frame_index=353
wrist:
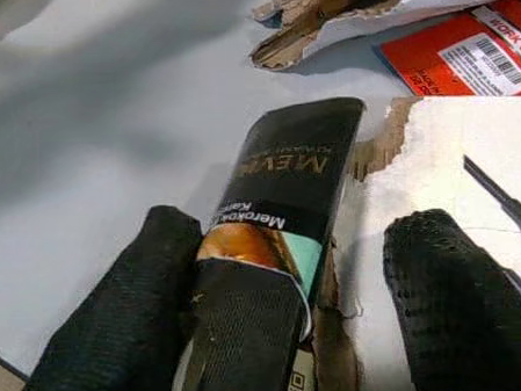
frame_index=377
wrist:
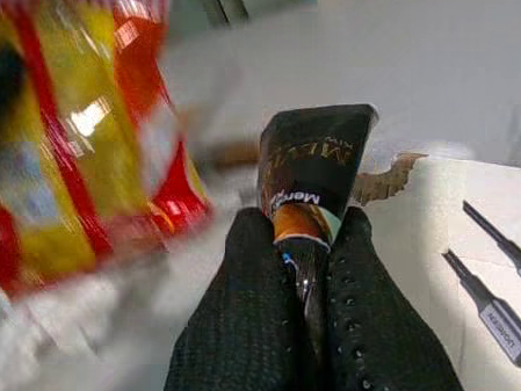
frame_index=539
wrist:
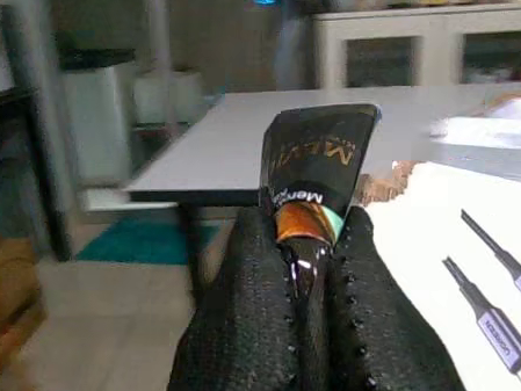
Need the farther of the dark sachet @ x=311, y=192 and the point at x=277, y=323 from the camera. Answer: the dark sachet @ x=311, y=192
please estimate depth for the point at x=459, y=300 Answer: 12.8 cm
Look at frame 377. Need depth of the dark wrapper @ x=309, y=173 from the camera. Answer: 9.9 cm
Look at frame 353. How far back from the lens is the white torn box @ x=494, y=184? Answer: 12.6 cm
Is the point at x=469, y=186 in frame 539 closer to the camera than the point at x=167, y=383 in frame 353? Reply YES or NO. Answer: NO
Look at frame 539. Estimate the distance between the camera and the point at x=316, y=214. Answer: 8.8 cm
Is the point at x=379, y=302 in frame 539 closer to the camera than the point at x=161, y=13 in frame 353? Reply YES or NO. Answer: YES
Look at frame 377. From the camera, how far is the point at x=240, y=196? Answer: 33.7 cm
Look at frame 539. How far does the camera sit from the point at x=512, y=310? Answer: 12.7 cm
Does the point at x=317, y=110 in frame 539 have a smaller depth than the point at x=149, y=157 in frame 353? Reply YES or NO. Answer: YES
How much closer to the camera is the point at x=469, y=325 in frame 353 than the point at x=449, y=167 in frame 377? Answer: 7.2 cm
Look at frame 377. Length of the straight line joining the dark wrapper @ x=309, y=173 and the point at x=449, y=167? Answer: 6.3 cm
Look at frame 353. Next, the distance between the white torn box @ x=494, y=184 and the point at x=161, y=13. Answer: 16.5 cm
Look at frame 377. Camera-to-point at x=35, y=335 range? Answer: 32.0 cm
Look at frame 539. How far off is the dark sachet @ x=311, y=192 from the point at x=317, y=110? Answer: 2.7 cm
